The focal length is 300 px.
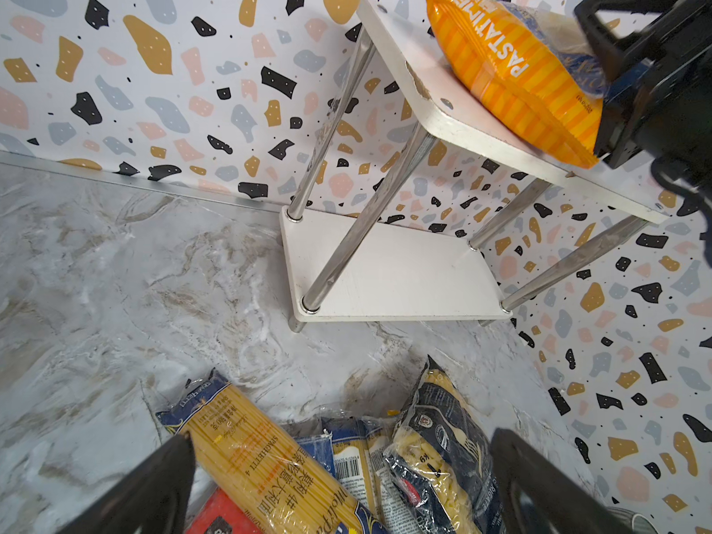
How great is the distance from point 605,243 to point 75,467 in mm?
754

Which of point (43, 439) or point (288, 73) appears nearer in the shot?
point (43, 439)

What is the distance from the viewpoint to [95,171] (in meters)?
0.459

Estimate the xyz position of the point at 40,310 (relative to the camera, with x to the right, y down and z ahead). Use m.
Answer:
(-0.354, 0.045, 0.320)

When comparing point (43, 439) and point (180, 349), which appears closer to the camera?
point (43, 439)

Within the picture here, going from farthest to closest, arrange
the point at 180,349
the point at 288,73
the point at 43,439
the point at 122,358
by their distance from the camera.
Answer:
the point at 288,73 > the point at 180,349 > the point at 122,358 > the point at 43,439

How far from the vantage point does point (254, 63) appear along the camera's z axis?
1.395 ft

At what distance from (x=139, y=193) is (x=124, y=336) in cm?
22.6

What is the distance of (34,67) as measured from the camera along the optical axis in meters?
0.358

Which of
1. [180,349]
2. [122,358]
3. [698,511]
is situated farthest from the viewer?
[698,511]

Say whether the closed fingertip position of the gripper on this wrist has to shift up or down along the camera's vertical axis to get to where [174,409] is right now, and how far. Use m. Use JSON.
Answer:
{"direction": "down", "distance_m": 0.087}

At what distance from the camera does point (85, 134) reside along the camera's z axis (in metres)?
0.428

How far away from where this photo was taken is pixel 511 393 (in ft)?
2.036

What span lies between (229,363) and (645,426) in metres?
0.796

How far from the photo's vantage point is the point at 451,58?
27.6 centimetres

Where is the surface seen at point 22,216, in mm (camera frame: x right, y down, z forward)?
(-419, -60, 364)

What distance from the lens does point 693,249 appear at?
584 mm

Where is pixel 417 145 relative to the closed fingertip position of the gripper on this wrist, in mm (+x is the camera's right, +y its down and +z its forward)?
(53, -146, 156)

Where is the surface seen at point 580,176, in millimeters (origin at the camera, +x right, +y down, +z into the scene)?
(231, -86, 324)

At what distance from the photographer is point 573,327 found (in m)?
0.722

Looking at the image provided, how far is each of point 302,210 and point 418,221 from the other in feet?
1.323

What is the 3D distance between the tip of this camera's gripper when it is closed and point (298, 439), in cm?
30.3

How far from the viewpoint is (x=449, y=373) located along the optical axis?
22.35 inches

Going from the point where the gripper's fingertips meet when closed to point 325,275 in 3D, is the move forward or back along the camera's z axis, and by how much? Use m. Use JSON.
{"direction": "forward", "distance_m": 0.278}

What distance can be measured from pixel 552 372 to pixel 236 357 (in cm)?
74.6

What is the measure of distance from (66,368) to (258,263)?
0.263 metres

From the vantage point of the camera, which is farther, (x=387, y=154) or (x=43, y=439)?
(x=387, y=154)
